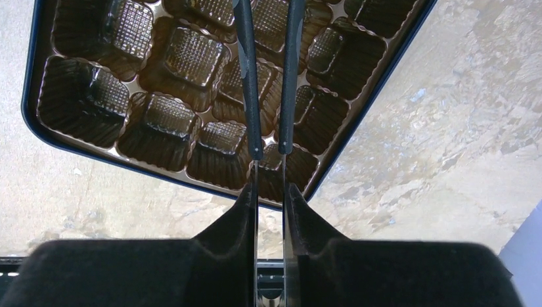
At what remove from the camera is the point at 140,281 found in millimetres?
31

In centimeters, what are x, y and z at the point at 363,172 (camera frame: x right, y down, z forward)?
(9.3, 1.9, 28.6)

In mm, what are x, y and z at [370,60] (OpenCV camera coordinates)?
(65, -61, 186)

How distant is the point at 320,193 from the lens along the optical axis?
0.29 m

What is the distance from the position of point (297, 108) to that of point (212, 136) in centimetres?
7.2

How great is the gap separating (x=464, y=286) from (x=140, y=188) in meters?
0.26

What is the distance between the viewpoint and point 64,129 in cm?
16.7

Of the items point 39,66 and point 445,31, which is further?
point 445,31

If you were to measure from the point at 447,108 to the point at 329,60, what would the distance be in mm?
135

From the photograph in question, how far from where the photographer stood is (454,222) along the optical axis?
13.79 inches

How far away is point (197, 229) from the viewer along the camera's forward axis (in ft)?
0.92

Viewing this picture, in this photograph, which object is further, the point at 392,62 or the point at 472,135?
the point at 472,135

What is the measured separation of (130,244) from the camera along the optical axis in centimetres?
3.4

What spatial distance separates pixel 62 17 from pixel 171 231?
0.20 m

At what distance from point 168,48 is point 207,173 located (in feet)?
0.29

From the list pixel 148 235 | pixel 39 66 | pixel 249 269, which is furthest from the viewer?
pixel 148 235

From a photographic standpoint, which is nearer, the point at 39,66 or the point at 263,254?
the point at 39,66

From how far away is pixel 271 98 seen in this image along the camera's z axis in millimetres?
214

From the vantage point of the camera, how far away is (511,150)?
309 millimetres

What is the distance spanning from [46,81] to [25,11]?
0.06 metres

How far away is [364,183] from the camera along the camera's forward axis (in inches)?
11.54

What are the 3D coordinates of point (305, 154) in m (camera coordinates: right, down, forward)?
(0.025, 0.001, 0.208)

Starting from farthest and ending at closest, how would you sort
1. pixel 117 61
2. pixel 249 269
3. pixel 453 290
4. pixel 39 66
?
1. pixel 117 61
2. pixel 39 66
3. pixel 249 269
4. pixel 453 290
